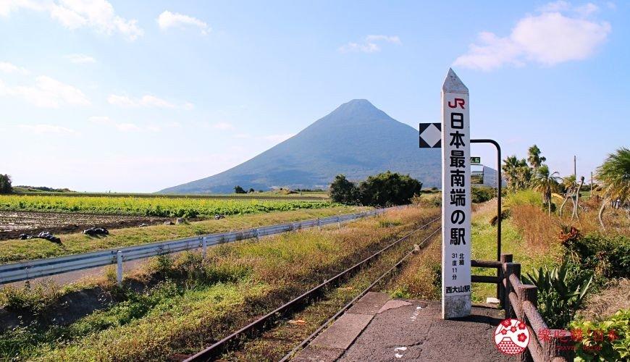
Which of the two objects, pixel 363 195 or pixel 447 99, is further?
pixel 363 195

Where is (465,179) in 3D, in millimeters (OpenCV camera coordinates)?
(2362, -17, 7031)

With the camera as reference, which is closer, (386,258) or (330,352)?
(330,352)

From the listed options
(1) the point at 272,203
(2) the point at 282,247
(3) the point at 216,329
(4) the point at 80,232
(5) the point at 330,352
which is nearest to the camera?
(5) the point at 330,352

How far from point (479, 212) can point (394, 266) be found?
24077 mm

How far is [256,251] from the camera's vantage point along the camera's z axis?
13719 millimetres

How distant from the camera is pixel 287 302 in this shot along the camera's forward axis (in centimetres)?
937

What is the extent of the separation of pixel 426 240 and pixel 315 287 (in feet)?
34.8

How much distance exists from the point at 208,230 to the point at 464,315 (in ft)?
56.3

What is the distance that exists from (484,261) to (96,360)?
6228mm

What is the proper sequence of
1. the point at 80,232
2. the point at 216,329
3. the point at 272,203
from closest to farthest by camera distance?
the point at 216,329, the point at 80,232, the point at 272,203

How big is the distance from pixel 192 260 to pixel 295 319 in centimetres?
473

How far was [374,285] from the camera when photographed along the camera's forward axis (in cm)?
1081

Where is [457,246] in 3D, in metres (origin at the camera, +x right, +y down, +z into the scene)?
(2.23, 1.03, 7.02)

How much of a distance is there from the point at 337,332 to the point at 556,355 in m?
4.01

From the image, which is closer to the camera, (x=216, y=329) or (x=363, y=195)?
(x=216, y=329)

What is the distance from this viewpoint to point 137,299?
9266 millimetres

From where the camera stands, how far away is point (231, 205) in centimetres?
4084

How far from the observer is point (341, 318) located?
7.84 m

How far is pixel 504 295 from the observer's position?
754 cm

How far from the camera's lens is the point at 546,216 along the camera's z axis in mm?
14672

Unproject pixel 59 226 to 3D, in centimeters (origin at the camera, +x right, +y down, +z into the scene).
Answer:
(-1389, 246, 2434)

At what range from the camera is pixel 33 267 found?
904cm
